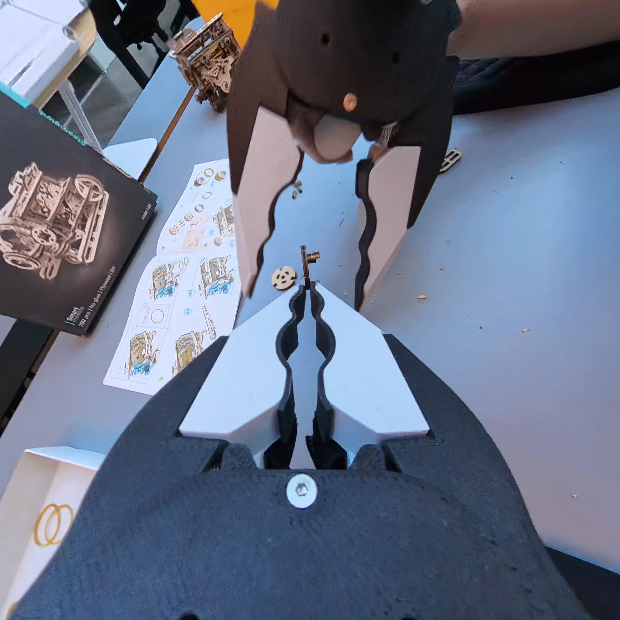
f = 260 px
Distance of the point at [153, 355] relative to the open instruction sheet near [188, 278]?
about 8.5 centimeters
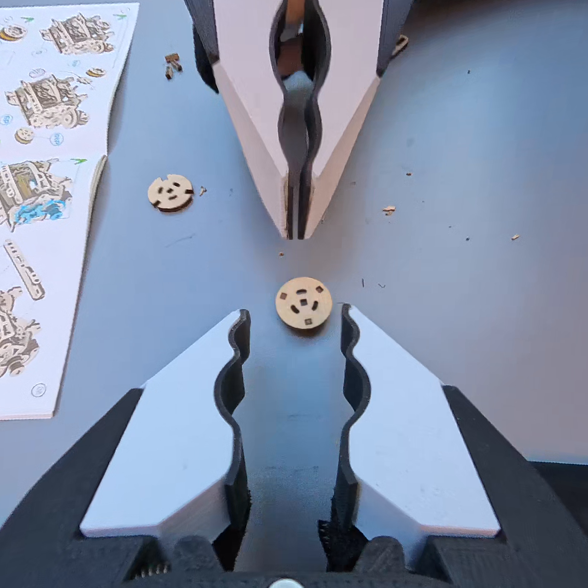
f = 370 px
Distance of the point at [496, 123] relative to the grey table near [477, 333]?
about 14.1 centimeters
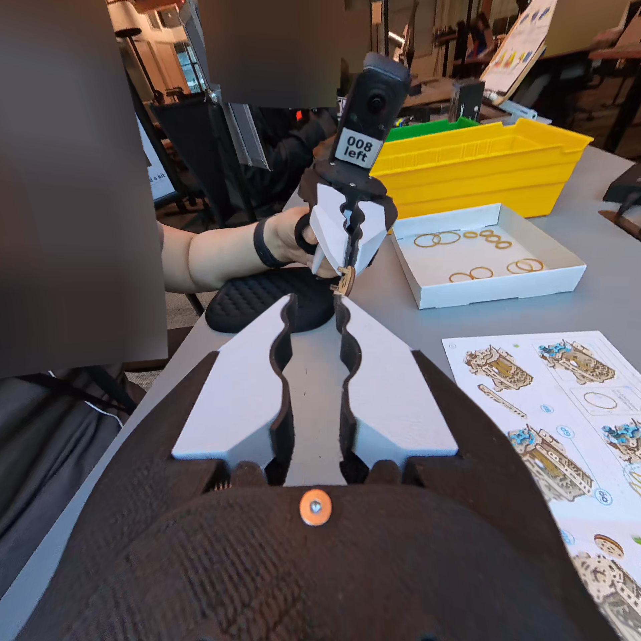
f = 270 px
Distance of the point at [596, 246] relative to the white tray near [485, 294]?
about 19.1 centimeters
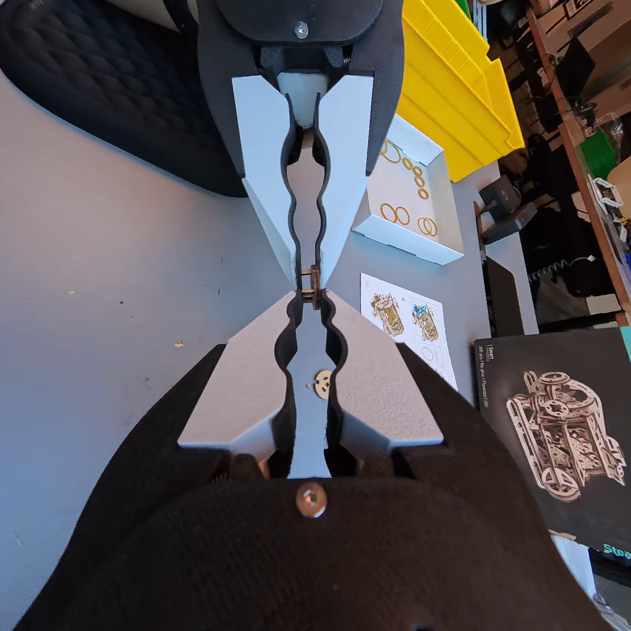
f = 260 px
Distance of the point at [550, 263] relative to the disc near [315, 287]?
about 190.7 centimeters
